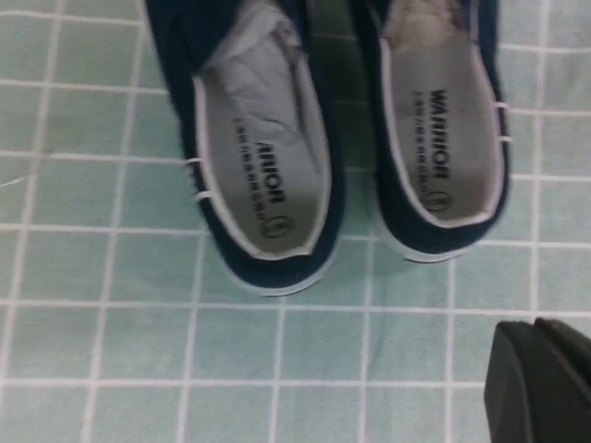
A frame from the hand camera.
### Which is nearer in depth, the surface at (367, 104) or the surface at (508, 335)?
That would be the surface at (508, 335).

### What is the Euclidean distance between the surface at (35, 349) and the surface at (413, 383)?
They're about 8.0 inches apart.

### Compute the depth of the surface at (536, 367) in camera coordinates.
It's about 3.8 inches away.

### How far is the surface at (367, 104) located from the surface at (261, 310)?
Around 5.3 inches.

